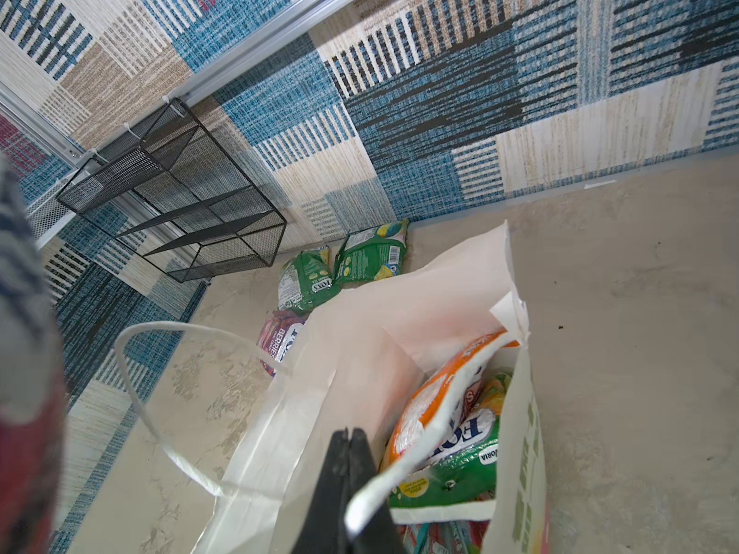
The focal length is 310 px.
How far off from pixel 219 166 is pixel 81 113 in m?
0.29

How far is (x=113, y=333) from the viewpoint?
2.359 feet

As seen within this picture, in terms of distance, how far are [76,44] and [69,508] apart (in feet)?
2.77

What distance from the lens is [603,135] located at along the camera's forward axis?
49.5 centimetres

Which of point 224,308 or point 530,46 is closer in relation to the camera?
point 530,46

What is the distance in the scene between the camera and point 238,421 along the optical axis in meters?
0.54

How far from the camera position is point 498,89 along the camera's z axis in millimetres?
472

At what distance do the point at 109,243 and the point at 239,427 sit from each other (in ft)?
1.87

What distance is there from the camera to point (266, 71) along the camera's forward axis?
49.5 centimetres

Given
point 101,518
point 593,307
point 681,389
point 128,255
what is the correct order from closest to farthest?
point 681,389 → point 593,307 → point 101,518 → point 128,255

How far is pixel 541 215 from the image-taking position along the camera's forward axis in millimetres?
523

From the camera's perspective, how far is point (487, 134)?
1.713 ft

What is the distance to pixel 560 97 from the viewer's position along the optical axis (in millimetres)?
467

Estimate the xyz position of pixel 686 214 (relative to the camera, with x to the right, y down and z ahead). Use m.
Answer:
(0.400, -0.074, 0.428)

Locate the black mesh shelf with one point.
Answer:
[177,201]

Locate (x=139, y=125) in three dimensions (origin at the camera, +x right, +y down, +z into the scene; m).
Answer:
(-0.431, -0.266, 0.549)

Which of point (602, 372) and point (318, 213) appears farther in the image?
point (318, 213)

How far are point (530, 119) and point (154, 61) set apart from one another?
0.62m
